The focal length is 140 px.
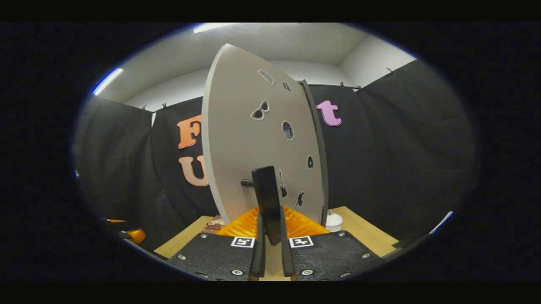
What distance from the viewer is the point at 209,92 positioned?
81mm

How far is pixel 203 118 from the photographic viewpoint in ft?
0.264

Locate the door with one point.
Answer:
(253, 152)

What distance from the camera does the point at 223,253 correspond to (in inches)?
1.54
